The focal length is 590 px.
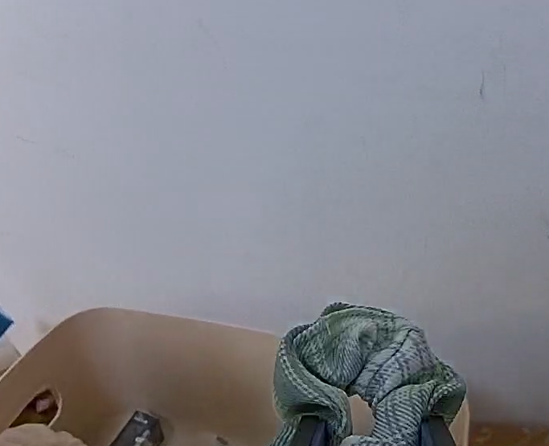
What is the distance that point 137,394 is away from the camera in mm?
448

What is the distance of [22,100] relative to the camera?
395 mm

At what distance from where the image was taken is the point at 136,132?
14.99 inches

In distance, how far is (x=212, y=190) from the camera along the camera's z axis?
1.267ft

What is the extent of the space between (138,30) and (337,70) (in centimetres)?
12.2

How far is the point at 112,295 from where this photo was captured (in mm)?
463

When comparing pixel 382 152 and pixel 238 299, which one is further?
pixel 238 299

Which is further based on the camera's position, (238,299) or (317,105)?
(238,299)

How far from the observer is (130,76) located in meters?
0.361

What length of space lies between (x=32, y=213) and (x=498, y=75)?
0.344 m

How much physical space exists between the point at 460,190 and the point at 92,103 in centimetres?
23.7

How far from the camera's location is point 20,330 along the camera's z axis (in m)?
0.523

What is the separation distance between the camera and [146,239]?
1.391 ft

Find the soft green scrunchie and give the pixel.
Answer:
(369, 372)

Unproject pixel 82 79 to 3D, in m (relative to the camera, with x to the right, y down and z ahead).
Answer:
(-0.126, -0.094, 0.372)

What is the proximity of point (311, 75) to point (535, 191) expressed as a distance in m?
0.141

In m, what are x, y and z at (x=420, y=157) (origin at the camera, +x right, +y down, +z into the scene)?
(0.081, -0.037, 0.331)

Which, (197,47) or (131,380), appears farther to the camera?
(131,380)
